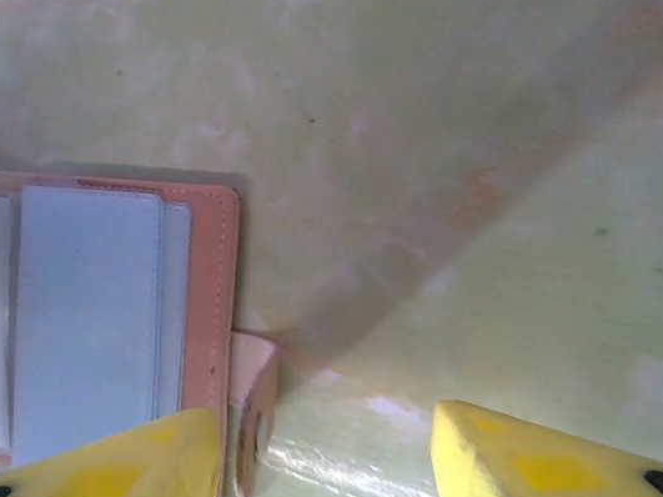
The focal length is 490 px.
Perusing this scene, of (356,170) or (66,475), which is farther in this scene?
(356,170)

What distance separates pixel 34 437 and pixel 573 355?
0.541 ft

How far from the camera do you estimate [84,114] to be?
6.18 inches

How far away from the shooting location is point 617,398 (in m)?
0.108

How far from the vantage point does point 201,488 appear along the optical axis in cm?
8.1

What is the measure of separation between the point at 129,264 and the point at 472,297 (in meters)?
0.100

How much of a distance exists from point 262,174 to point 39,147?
9.0 cm

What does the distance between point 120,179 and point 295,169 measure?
6.1 cm

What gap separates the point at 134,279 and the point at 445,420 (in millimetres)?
104

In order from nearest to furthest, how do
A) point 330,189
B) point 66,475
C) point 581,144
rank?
point 66,475 < point 581,144 < point 330,189

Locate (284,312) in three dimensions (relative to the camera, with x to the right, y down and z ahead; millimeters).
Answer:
(-13, 18, 136)

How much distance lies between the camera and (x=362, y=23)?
0.402 feet

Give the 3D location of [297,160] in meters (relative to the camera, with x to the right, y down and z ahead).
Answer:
(-0.009, -0.024, 0.131)

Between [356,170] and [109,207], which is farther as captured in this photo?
[109,207]

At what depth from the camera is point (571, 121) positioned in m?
0.108

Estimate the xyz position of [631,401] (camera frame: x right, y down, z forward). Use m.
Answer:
(0.065, 0.033, 0.107)

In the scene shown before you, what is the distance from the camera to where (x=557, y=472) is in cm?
7.2

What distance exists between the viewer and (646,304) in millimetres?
105

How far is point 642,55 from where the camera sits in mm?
102

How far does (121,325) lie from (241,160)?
0.208 feet

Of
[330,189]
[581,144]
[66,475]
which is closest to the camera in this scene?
[66,475]

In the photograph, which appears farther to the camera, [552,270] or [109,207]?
[109,207]

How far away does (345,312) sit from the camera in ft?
0.424
